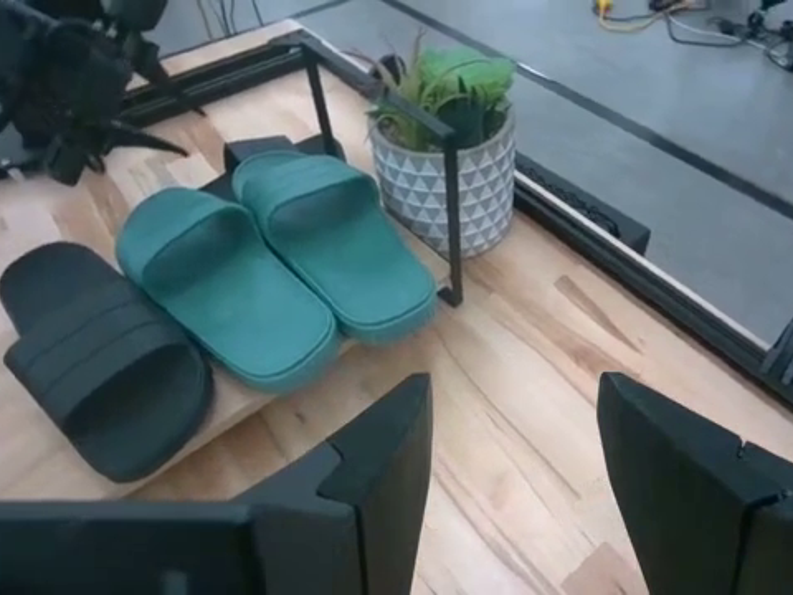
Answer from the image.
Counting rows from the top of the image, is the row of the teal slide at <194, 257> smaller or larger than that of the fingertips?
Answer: Smaller
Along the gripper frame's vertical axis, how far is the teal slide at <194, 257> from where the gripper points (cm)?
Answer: 6.1 cm down
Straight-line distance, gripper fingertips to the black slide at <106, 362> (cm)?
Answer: 34.2 cm
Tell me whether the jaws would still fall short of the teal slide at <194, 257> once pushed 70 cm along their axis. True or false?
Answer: False
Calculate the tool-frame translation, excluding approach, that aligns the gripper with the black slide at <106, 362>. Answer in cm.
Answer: 24.5 cm to the left, 10.5 cm down
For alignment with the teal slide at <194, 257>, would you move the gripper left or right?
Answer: Left
